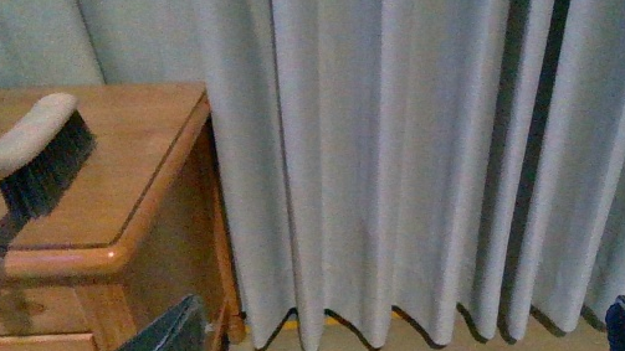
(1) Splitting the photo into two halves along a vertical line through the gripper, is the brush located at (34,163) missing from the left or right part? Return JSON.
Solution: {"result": "right"}
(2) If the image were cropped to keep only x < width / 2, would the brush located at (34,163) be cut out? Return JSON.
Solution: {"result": "no"}
